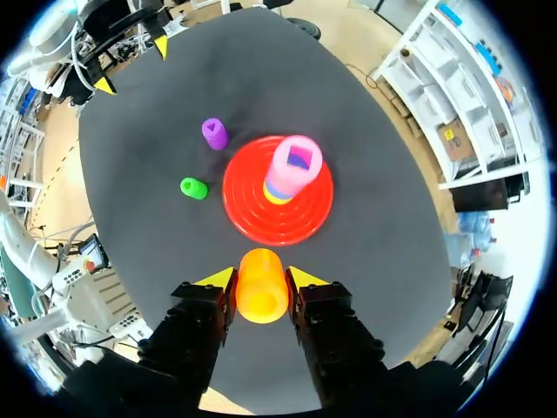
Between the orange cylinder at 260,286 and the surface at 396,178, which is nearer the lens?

the orange cylinder at 260,286

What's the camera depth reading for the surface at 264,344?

25.9 cm

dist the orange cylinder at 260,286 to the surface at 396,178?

33.5 cm

